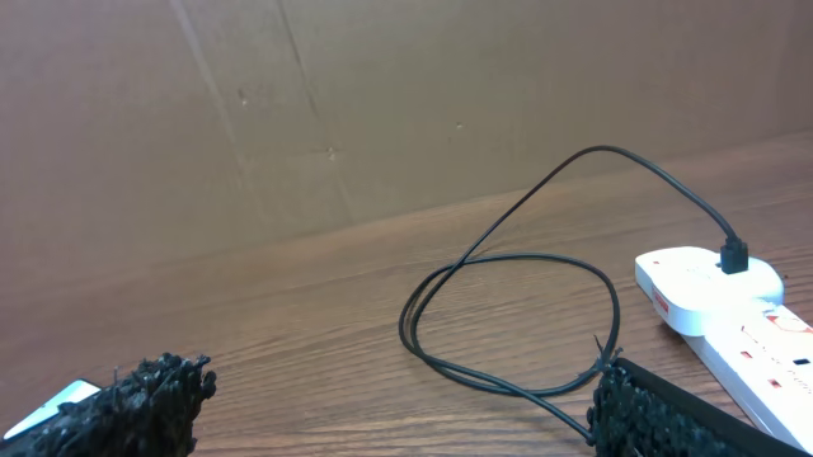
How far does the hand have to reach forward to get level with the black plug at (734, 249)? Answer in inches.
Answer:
about 6.4 inches
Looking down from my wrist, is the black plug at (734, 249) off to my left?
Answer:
no
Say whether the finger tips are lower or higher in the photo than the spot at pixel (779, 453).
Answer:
higher
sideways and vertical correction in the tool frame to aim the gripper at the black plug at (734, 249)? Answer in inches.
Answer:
right 8.3 inches / down 2.0 inches
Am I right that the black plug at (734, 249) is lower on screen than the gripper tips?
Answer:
no
